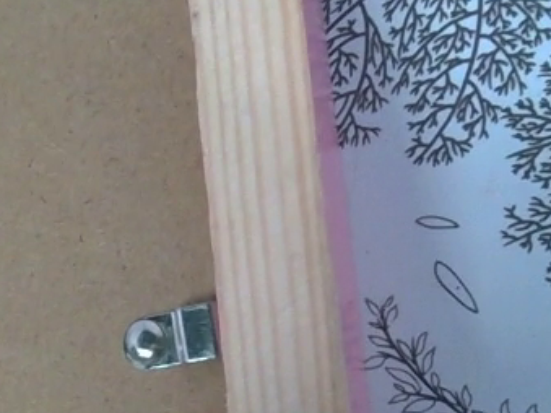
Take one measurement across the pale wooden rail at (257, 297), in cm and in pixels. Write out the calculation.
Physical size ≈ 1.5 cm
Edges: (217, 302), (333, 288)
Size in pixels = sqrt((333 - 217)^2 + (302 - 288)^2) = 117 px
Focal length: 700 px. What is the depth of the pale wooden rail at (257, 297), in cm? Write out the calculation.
Distance = focal length * physical size / size in pixels = 700 * 1.5 / 117 = 9.0 cm
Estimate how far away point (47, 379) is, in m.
0.109
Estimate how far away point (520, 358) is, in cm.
9.7
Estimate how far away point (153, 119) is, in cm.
10.8
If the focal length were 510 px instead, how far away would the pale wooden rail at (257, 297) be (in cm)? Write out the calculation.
Distance = focal length * physical size / size in pixels = 510 * 1.5 / 117 = 6.5 cm
